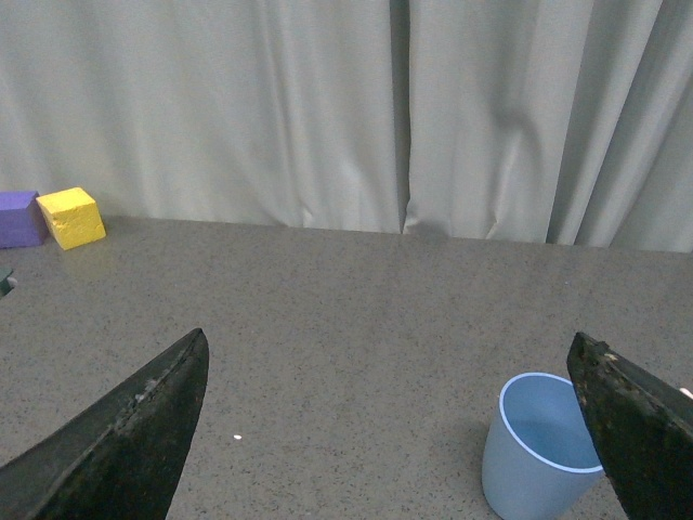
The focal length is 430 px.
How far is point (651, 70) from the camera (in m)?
0.567
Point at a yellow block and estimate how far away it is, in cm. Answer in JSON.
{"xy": [72, 218], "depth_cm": 59.5}
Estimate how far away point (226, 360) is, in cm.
45.0
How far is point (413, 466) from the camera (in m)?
0.359
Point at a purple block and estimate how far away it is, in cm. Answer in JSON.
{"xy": [18, 220], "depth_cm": 58.6}
